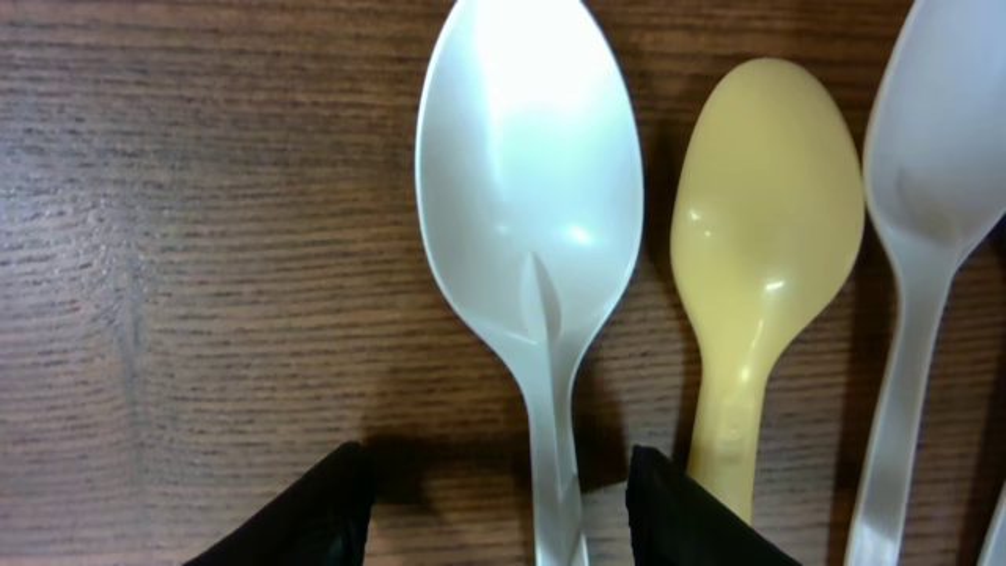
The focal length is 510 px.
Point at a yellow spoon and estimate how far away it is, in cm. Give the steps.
Position in the image: (766, 230)
Edges: (672, 267), (823, 305)
Size in pixels = √((823 − 672)² + (305 − 267)²) = 156 px
Real size ≈ 2.8 cm
Distance from the camera = focal length × real size / size in pixels = 510 × 2.8 / 156 = 9.2 cm
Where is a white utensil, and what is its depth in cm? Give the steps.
Position in the image: (528, 162)
Edges: (439, 283), (626, 283)
Size in pixels = 626 − 439 = 187 px
Real size ≈ 3.1 cm
Distance from the camera = focal length × real size / size in pixels = 510 × 3.1 / 187 = 8.5 cm
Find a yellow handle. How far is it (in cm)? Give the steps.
Position in the image: (728, 414)
Edges: (692, 445), (756, 452)
Size in pixels = √((756 − 692)² + (452 − 445)²) = 64 px
Real size ≈ 1.2 cm
Distance from the camera = focal length × real size / size in pixels = 510 × 1.2 / 64 = 9.6 cm
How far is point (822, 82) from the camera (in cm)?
9.6
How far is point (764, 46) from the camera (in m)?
0.09
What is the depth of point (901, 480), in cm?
10.5
